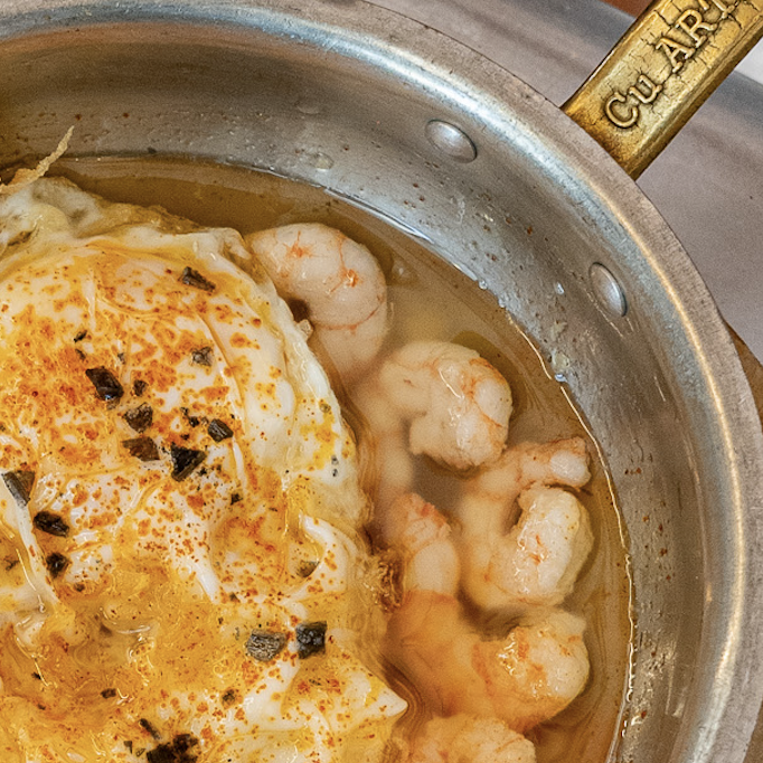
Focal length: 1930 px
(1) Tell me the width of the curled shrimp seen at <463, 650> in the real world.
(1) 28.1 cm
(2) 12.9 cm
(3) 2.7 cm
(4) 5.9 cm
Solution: 3
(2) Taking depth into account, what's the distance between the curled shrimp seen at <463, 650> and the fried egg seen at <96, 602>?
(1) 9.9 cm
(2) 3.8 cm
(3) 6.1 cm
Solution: 3
